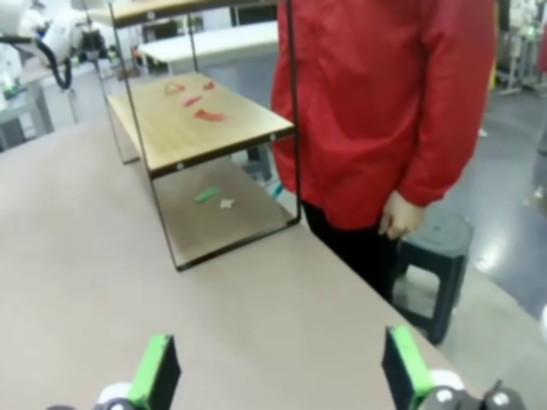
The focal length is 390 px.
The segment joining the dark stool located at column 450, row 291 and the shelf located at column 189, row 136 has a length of 1.1 m.
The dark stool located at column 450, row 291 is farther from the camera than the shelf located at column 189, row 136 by 0.7 m.
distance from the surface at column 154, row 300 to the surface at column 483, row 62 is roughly 0.6 m
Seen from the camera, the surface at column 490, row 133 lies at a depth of 2.9 m.
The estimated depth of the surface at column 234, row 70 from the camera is 4.3 m.
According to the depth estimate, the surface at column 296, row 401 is 0.4 m from the camera.
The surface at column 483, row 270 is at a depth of 1.6 m.
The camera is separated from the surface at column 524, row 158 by 2.5 m.
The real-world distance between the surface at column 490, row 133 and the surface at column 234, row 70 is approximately 2.8 m.
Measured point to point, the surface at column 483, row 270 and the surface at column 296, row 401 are 1.6 m apart.
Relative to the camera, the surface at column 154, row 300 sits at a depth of 0.5 m.
